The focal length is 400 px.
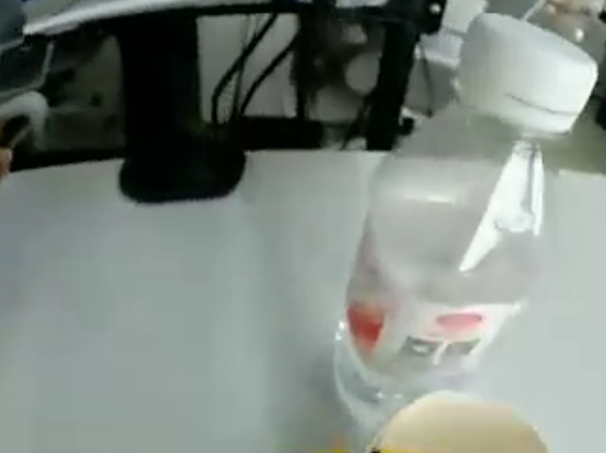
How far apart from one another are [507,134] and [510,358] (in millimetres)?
176

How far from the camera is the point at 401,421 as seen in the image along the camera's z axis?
105mm

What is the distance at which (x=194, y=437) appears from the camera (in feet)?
0.545

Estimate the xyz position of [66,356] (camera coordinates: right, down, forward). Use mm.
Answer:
(-137, 68, 189)

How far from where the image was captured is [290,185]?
306 mm

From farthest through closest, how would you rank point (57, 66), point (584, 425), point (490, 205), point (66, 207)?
point (57, 66), point (66, 207), point (584, 425), point (490, 205)

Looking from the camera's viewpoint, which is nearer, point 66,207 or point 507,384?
point 507,384

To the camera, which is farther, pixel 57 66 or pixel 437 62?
pixel 57 66

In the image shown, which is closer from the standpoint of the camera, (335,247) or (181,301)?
(181,301)

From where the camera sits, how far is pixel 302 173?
0.318 meters

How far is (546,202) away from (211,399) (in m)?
0.327

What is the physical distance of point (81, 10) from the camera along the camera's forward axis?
0.217m

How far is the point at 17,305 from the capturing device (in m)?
0.210

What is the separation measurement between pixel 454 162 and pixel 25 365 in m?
0.238

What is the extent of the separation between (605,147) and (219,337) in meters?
3.012

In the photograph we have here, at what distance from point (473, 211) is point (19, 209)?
33.6 centimetres

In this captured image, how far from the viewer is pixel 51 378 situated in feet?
0.584

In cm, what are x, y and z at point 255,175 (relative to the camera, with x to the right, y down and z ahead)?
(-3.8, -4.0, 31.3)

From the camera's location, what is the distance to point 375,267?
0.113m

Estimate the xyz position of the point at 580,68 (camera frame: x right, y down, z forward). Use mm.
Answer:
(57, -36, 65)

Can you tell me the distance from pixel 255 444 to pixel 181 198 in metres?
0.181

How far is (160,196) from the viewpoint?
0.920 feet

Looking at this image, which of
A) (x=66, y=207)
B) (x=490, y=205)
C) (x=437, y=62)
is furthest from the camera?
(x=437, y=62)
